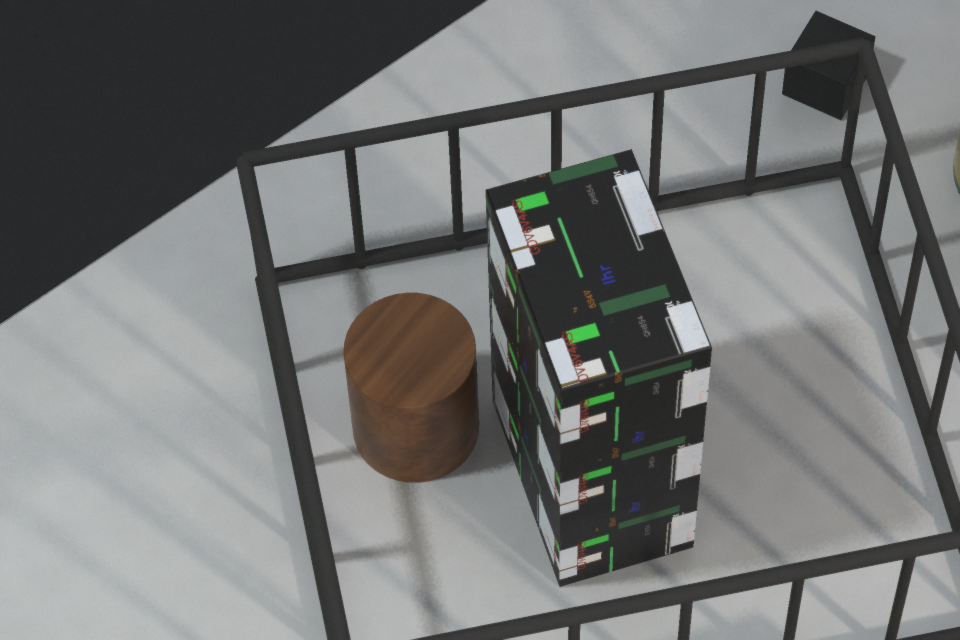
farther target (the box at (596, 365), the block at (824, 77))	block
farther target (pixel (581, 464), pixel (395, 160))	pixel (395, 160)
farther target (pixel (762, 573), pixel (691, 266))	pixel (691, 266)
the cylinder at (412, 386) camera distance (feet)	4.4
